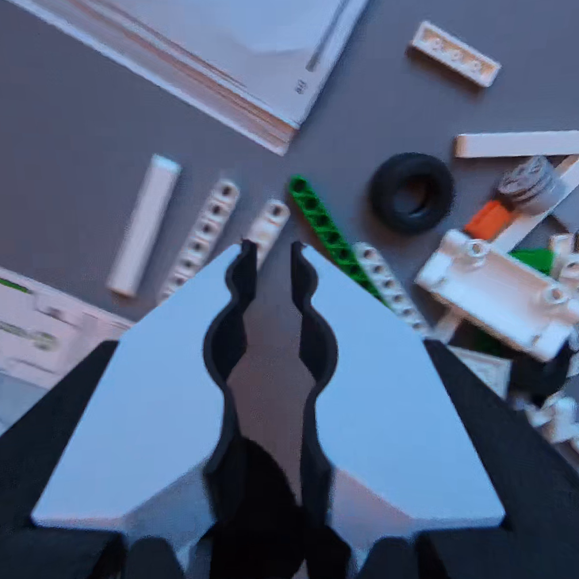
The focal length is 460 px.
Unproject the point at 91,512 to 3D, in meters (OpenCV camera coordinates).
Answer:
(-0.027, 0.031, 0.063)

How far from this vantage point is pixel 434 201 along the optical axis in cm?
17.4

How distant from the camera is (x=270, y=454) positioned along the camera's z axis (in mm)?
221

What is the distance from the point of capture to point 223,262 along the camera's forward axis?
12.3 centimetres

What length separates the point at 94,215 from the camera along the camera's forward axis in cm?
17.4

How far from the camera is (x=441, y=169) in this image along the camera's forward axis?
0.17 meters

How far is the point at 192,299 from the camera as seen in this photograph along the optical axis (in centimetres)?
10.8

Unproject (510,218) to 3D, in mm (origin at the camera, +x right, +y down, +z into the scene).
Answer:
(86, -28, 184)

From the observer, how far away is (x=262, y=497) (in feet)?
0.75

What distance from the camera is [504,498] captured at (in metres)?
0.07

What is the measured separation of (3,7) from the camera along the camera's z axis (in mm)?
148

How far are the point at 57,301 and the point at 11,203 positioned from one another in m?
0.04

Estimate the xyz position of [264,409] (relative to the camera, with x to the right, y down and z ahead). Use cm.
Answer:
(-1.2, 5.5, 21.2)
